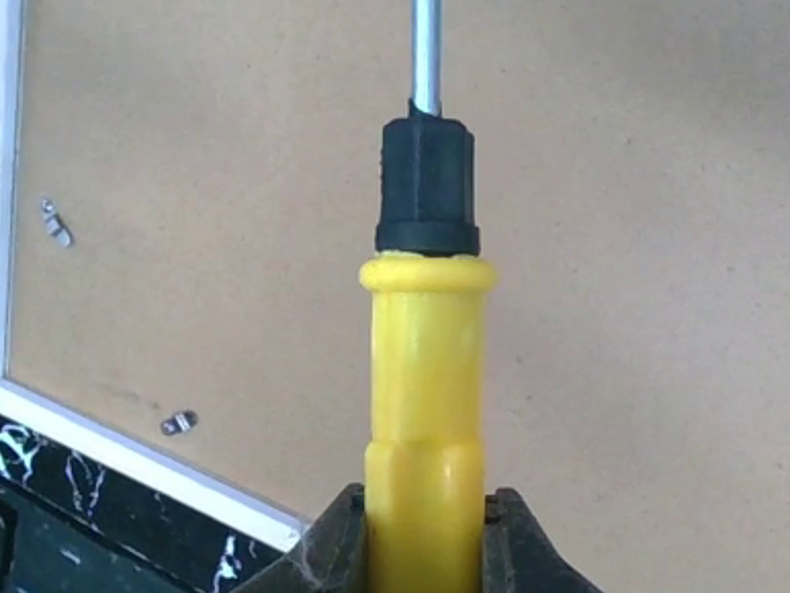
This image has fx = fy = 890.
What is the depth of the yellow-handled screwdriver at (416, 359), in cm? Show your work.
True size ≈ 1.5 cm
Edge pixels: (373, 359), (481, 359)
Size in the image = 481 − 373 = 108 px
Distance = focal length × true size / size in the image = 890 × 1.5 / 108 = 12.4 cm
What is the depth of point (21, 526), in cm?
49.3
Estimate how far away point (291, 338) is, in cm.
37.0
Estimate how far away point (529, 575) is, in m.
0.102
